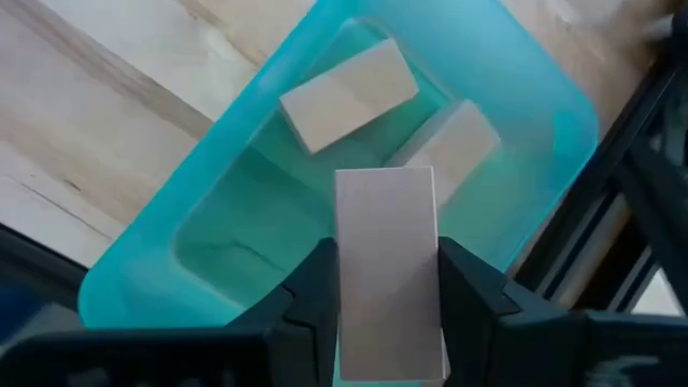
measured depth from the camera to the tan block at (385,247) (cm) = 10.0
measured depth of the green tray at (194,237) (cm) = 17.9
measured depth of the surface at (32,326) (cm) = 16.5
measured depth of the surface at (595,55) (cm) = 22.6
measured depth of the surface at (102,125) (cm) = 16.4
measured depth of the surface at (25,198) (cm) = 16.0
